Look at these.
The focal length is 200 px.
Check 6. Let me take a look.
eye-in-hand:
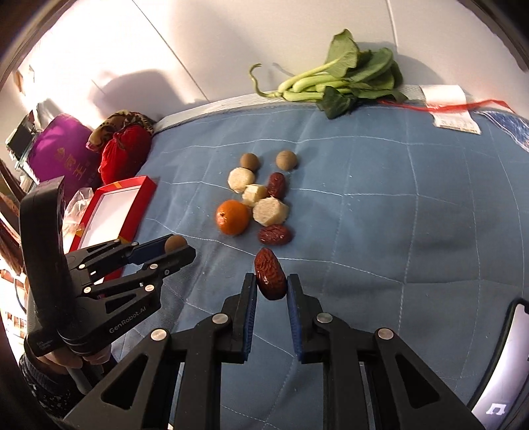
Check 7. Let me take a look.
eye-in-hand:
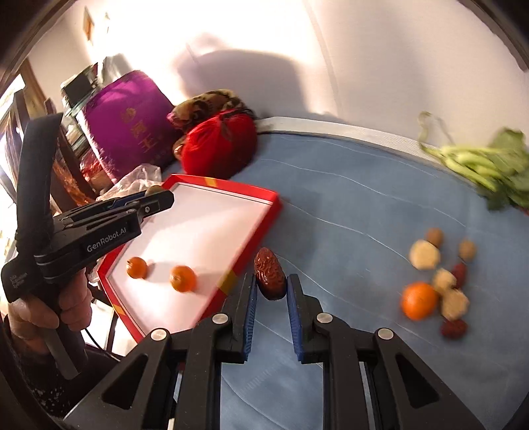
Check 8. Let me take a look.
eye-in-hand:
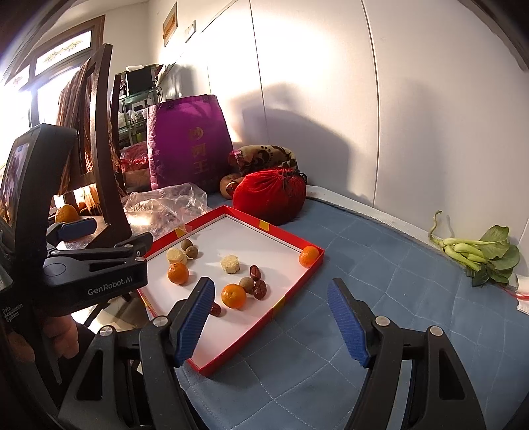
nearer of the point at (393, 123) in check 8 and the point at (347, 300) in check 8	the point at (347, 300) in check 8
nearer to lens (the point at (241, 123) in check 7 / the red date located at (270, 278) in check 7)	the red date located at (270, 278) in check 7
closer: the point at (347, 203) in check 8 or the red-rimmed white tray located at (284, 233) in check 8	the red-rimmed white tray located at (284, 233) in check 8
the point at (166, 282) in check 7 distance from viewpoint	25.9 centimeters
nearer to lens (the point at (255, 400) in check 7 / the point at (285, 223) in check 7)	the point at (255, 400) in check 7
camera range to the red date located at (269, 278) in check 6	11.4 centimeters
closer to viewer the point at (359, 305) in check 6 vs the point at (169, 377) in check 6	the point at (169, 377) in check 6
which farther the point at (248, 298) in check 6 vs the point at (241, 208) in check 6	the point at (241, 208) in check 6
